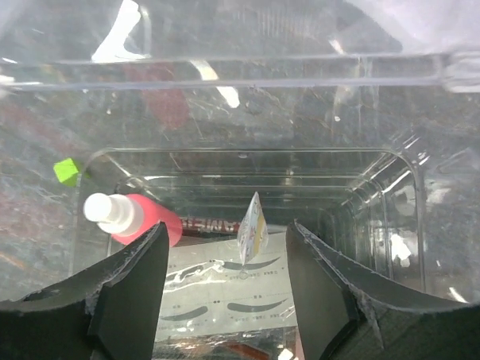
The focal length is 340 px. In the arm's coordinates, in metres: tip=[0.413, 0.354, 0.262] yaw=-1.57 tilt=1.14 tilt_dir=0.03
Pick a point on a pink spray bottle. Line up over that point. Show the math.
Pink spray bottle: pixel (125, 214)
Where the gripper would land: (240, 256)
Gap right in the image: about -0.056 m
Gap up in the image: about 0.013 m
Image right, in the arm's axes = (cos(yaw), sin(yaw)) = (cos(-1.57), sin(-1.57)) = (0.001, -1.000)
Image up, in the arm's axes = (-sin(yaw), cos(yaw)) = (1.000, 0.001)
Move = gap right * image right + gap up * image up = -0.056 * (0.001, -1.000) + 0.013 * (1.000, 0.001) = (0.013, 0.056) m
Goal = tip + move = (0.413, 0.354) + (0.013, 0.056) = (0.426, 0.410) m
Length of the move = sqrt(0.013^2 + 0.056^2) = 0.057 m
Lined up already (within 0.02 m)? 0.057 >= 0.02, so no
